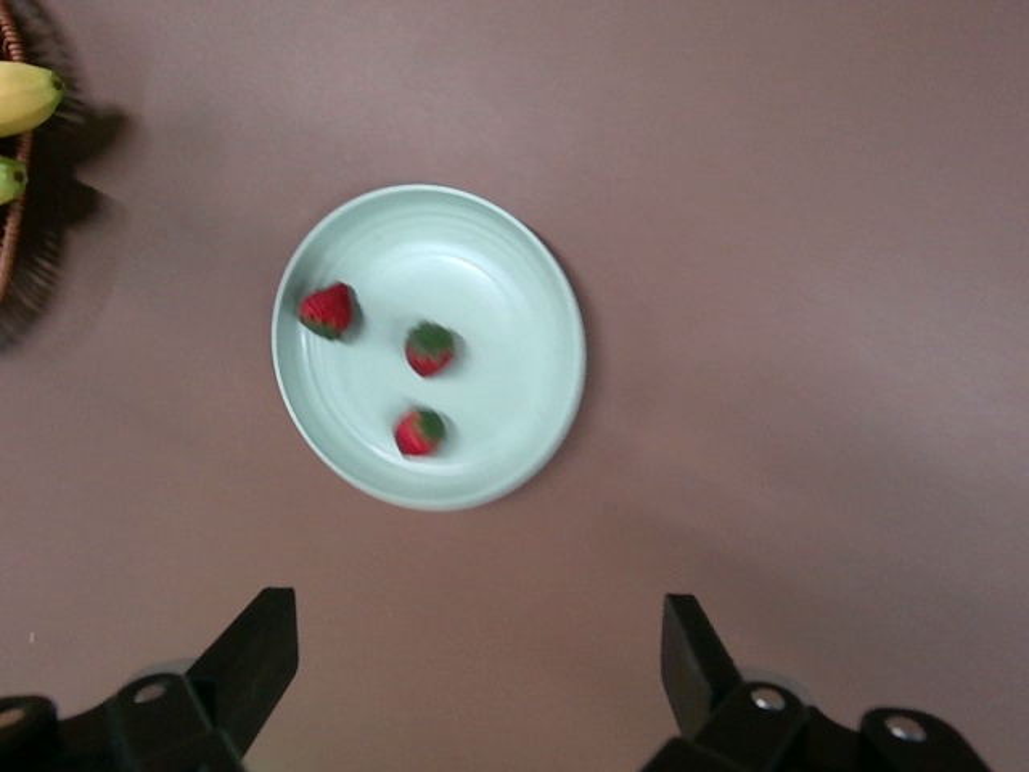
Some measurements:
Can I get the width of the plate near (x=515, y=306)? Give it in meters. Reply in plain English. My estimate is 0.201m.
